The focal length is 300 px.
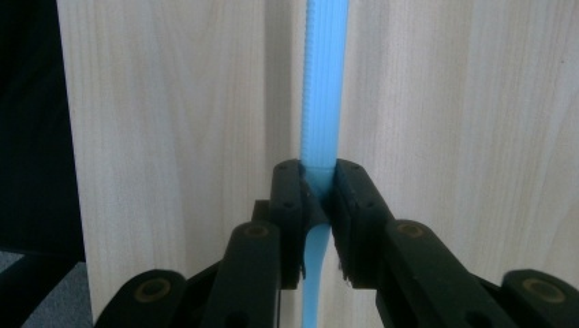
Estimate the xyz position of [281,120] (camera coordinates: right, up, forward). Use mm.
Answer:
(-3, 21, 144)

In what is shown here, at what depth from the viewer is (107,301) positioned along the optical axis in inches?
6.40

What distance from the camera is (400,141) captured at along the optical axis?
0.483 ft

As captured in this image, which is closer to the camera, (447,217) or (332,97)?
(332,97)

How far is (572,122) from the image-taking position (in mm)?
148

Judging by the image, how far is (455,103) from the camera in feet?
0.47

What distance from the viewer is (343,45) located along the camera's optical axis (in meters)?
0.08

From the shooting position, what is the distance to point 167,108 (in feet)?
0.46

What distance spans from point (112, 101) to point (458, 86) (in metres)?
0.17

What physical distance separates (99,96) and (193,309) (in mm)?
123

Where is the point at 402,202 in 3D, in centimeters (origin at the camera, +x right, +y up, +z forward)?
(5.9, -2.0, 15.4)

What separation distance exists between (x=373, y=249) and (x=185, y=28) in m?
0.12

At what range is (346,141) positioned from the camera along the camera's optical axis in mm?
146

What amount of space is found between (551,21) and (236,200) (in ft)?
0.56

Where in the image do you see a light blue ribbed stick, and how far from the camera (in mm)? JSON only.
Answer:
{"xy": [324, 96], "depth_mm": 81}

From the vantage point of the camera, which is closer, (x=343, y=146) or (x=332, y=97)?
(x=332, y=97)

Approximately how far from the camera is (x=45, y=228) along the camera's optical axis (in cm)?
22.0

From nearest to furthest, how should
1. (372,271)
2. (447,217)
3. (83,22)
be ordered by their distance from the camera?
(372,271)
(83,22)
(447,217)
